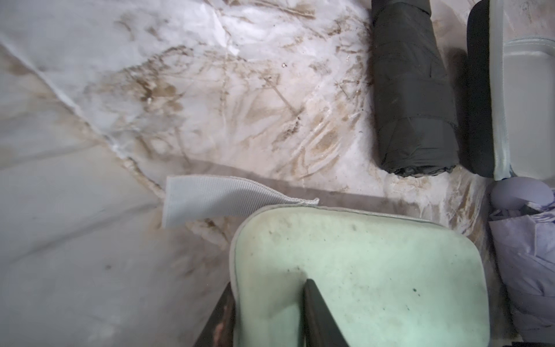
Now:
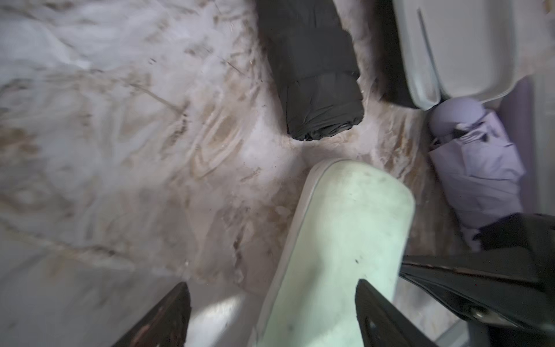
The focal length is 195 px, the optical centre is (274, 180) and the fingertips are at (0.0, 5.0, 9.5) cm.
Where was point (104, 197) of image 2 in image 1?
[219, 169]
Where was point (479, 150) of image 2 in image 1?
[551, 232]
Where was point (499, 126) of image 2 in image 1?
out of view
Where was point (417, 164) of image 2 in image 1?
[476, 229]
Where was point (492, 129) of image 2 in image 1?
out of view
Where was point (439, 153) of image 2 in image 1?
[504, 225]
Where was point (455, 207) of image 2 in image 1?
[510, 285]
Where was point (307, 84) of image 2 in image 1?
[421, 122]
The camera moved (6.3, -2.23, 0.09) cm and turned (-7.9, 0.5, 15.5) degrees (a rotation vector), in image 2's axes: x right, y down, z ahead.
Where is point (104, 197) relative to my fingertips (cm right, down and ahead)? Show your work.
Same point in image 1: (219, 169)
Lens distortion: small
Corrected for the turn = (219, 169) rotated by (7.9, -0.5, -15.5) degrees = (212, 158)
Disparity in x = 212 - 104 = 108 px
Pixels from centre = 212 - 274 = -62 px
Depth = (focal length · move right - pixels from centre · move ahead) / disparity = (195 · 6.3 - (-62) · 0.09) / 108 = (1228.5 - (-5.58)) / 108 = 1234.08 / 108 = 11.4 cm
Right of the camera = (x - centre x) · depth / focal length = (104 - 274) · 11.4 / 195 = -9.9 cm
Down from the camera = (y - centre y) · depth / focal length = (197 - 180) · 11.4 / 195 = 1.0 cm
From the fingertips = (right, down, depth) - fingertips = (-9.9, 1.0, 11.4) - (0.0, 5.0, 9.5) = (-9.9, -4.0, 1.9) cm
Between the fingers? no
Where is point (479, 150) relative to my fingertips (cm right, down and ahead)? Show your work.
Same point in image 1: (551, 232)
Lens distortion: small
Corrected for the turn = (551, 232) rotated by (7.9, -0.5, -15.5) degrees = (546, 130)
Disparity in x = 546 - 479 = 67 px
Pixels from centre = 546 - 274 = 272 px
Depth = (focal length · move right - pixels from centre · move ahead) / disparity = (195 · 6.3 - 272 · 0.09) / 67 = (1228.5 - 24.48) / 67 = 1204.02 / 67 = 18.0 cm
Right of the camera ≈ 19.1 cm
Down from the camera ≈ -2.6 cm
From the fingertips = (right, down, depth) - fingertips = (19.1, -2.6, 18.0) - (0.0, 5.0, 9.5) = (19.1, -7.6, 8.5) cm
Between the fingers? no
